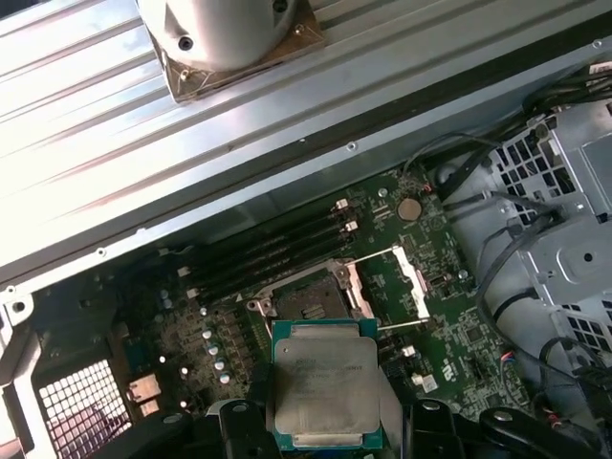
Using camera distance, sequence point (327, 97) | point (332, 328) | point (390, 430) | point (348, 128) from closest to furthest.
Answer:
1. point (390, 430)
2. point (332, 328)
3. point (348, 128)
4. point (327, 97)

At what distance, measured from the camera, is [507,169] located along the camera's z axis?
1.083 feet

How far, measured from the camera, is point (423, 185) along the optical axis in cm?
33.9

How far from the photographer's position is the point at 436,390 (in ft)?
1.070

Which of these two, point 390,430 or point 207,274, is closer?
point 390,430

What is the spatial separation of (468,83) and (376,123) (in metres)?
0.052

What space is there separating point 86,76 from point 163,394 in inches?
12.46

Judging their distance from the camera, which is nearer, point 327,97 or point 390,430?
point 390,430

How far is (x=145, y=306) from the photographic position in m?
0.337

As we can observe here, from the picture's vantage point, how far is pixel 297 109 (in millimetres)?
370

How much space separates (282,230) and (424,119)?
0.175 meters

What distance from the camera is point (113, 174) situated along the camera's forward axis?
0.370m

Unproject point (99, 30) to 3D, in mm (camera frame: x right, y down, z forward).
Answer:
(-208, -208, 384)

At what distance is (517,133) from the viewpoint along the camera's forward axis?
305 millimetres

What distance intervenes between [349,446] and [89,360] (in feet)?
0.708

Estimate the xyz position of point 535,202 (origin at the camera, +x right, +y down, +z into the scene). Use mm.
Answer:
(190, -26, 307)

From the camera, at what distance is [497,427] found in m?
0.102

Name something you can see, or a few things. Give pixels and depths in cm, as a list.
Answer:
- cpu [325,396]: 15.5 cm
